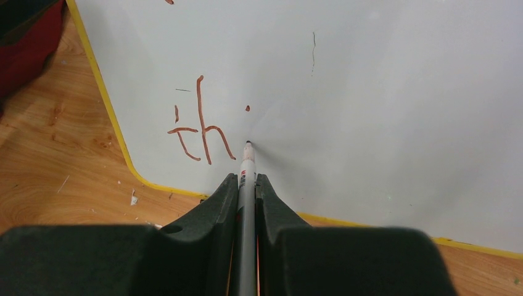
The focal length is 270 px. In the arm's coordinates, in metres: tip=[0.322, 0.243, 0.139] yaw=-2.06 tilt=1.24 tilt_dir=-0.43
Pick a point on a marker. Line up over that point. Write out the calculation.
Marker: at (244, 280)
Spot straight below the gripper: (272, 210)
Gap right in the picture ≈ 0.010 m, ignoring height (the point only appears left of the landing spot because of the viewpoint)
Gap up in the picture ≈ -0.044 m
Picture right, in the arm's axes = (cos(yaw), sin(yaw)) = (cos(-2.06), sin(-2.06)) = (-0.470, -0.883)
Picture up, in the arm's axes = (-sin(yaw), cos(yaw)) = (0.883, -0.470)
Move = gap right × picture right + gap up × picture up = 0.010 × (-0.470, -0.883) + (-0.044) × (0.883, -0.470) = (-0.044, 0.012) m
New position = tip + move = (0.322, 0.243) + (-0.044, 0.012) = (0.278, 0.255) m
Length of the move = √((-0.044)² + 0.012²) = 0.046 m
Lined up to begin with (within 0.02 m)? 0.046 ≥ 0.02, so no
